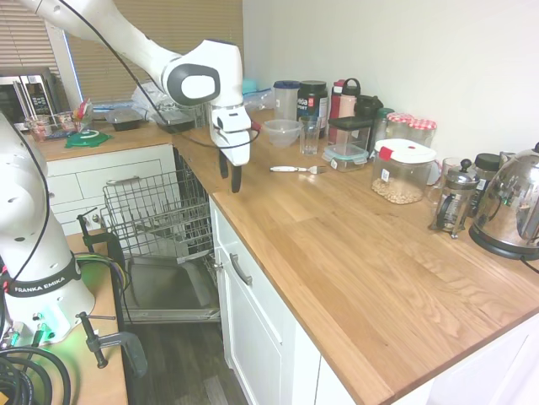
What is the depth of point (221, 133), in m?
0.814
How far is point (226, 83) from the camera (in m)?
0.713
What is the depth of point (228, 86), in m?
0.719
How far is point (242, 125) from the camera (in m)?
0.728
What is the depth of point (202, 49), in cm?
67.9
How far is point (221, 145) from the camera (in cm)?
82.7
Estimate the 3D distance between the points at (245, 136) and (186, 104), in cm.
14.2
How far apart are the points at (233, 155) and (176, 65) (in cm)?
21.6
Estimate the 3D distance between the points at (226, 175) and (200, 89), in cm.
28.4
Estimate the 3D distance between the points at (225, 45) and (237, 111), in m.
0.138
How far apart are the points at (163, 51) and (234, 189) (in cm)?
35.6
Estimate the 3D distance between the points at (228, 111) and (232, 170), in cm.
14.5
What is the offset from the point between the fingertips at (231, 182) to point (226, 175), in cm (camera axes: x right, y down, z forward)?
-1.7, -2.3, 2.8
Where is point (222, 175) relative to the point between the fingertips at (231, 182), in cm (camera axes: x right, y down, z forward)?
-2.6, -2.2, 2.3
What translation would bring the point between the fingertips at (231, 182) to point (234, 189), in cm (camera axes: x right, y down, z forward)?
1.4, 2.0, -4.3
